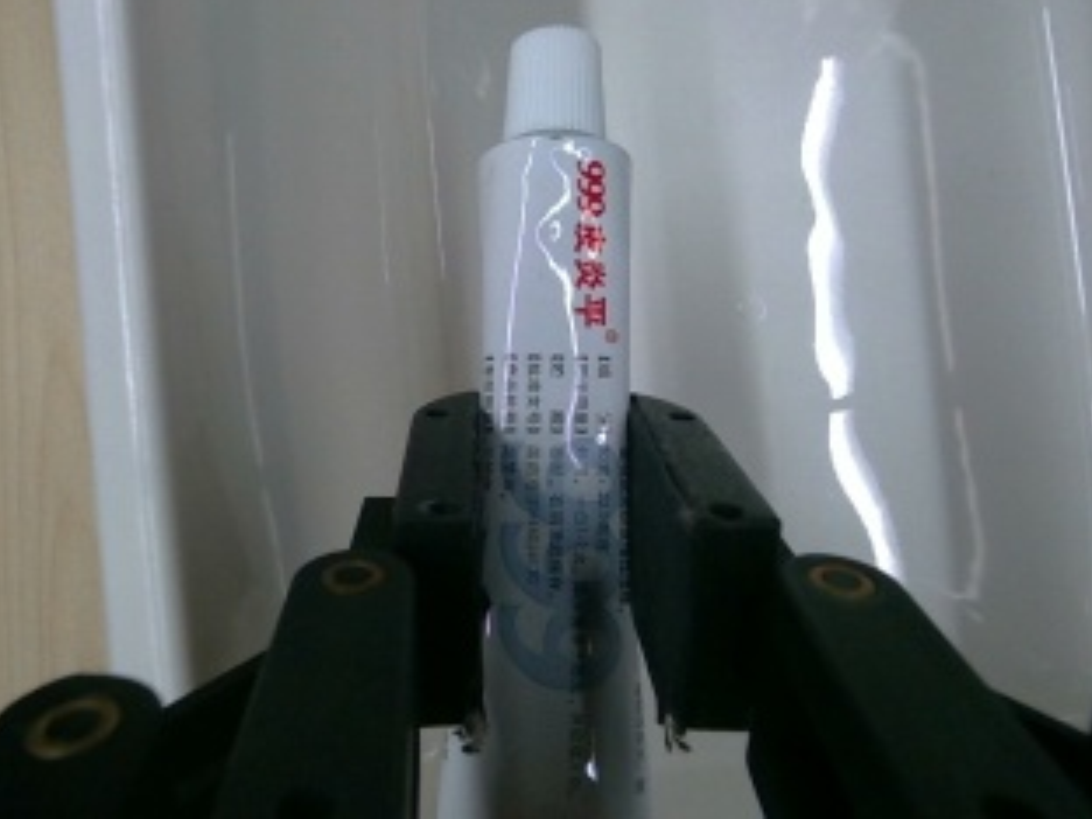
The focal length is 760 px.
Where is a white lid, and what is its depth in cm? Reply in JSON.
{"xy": [554, 96], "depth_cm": 10.3}
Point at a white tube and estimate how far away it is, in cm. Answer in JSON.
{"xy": [554, 764], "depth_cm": 8.9}
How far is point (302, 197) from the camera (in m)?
0.204
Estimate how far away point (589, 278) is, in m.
0.097
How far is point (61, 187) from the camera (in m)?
0.211
